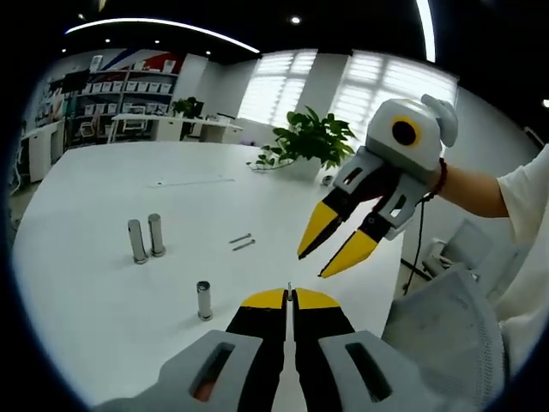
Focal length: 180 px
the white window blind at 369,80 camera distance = 1977mm
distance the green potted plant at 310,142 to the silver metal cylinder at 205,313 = 780mm
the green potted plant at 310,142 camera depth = 791mm
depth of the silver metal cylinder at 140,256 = 190mm
